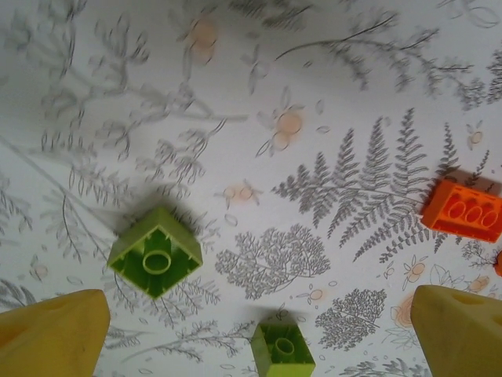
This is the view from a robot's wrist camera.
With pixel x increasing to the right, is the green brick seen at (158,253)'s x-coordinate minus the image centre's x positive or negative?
negative

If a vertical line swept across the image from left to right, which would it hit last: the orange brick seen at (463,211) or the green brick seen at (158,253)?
the orange brick

